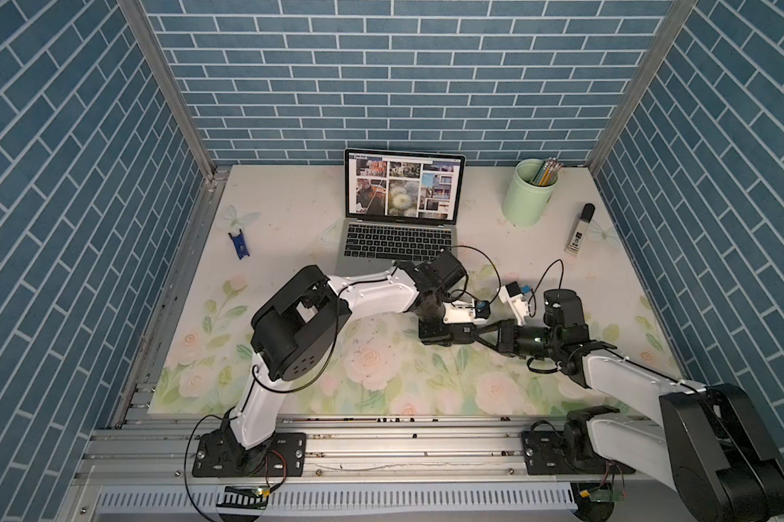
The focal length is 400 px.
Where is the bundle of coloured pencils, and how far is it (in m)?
(546, 174), 1.005 m
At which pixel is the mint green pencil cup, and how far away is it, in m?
(525, 203), 1.055 m
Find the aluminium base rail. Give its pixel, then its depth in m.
(365, 448), 0.768 m
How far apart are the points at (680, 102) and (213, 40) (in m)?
1.084
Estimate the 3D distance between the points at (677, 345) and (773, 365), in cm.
23.8
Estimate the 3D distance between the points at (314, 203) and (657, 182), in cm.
88.4
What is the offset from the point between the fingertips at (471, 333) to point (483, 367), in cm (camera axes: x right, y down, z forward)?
2.8, 7.6, 1.0
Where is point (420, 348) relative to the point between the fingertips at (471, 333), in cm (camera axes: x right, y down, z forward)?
-10.5, 4.4, 3.3
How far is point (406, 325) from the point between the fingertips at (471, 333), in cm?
15.2
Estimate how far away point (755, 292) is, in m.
0.718
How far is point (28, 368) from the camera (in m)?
0.632
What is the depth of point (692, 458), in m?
0.426
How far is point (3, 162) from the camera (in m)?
0.595
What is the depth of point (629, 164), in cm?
109.7
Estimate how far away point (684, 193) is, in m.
0.897
